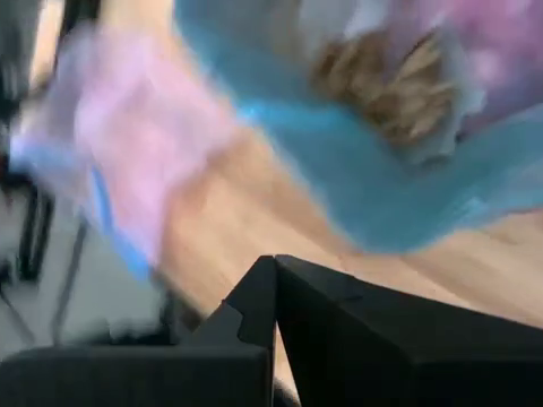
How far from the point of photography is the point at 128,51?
535mm

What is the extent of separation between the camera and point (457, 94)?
1.159 feet

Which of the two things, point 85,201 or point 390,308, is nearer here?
point 390,308

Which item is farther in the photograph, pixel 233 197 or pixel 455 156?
pixel 233 197

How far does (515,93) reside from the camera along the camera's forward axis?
0.341 m

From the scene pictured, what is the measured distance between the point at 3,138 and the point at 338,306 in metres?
0.732

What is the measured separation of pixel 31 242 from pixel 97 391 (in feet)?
2.921

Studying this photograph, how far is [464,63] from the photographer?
0.350 meters

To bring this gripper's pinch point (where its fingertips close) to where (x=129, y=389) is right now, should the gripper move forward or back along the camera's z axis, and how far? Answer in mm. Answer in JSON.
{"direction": "back", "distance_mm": 75}

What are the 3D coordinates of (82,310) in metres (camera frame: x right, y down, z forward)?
(-1.111, 0.627, 2.035)

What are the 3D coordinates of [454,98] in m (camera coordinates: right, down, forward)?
(0.168, -0.097, 0.355)

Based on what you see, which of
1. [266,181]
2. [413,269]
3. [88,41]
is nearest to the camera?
[413,269]

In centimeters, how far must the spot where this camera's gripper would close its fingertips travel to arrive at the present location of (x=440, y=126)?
31.1

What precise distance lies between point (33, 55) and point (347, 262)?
706mm

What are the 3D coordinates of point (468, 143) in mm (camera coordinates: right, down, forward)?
(184, -57, 361)

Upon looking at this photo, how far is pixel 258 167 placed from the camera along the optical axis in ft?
1.549

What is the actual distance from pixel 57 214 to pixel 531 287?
79.7 cm

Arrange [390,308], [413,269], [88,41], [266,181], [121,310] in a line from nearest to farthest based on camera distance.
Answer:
[390,308] → [413,269] → [266,181] → [88,41] → [121,310]

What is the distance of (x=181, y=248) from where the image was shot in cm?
55.0

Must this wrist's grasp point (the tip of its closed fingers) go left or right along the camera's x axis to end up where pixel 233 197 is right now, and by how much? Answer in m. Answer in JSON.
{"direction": "left", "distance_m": 0.053}

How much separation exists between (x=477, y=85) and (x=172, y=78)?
0.372m

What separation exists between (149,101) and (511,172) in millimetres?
452

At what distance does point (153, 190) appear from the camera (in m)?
0.534

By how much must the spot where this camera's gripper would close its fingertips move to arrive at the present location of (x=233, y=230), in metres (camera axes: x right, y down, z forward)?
(-0.054, 0.017, 0.391)

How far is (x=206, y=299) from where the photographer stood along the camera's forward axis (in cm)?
53.6

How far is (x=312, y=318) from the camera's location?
0.226 feet

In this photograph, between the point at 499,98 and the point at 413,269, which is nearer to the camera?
the point at 499,98
